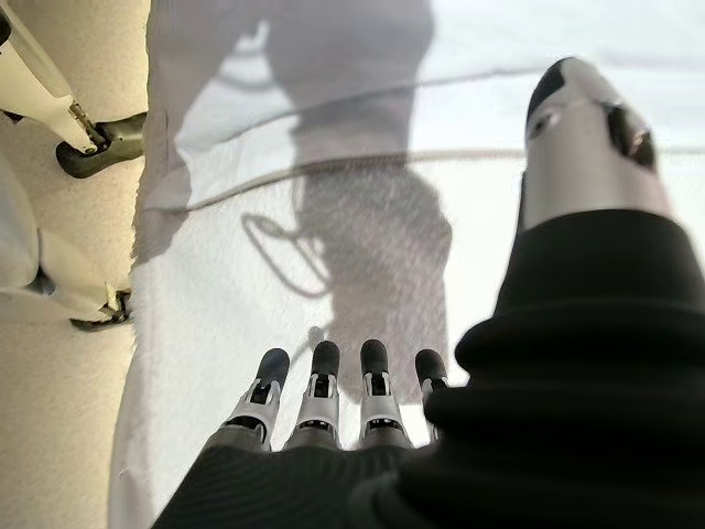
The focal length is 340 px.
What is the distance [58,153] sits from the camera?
59.1 cm

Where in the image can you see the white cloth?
(277,277)
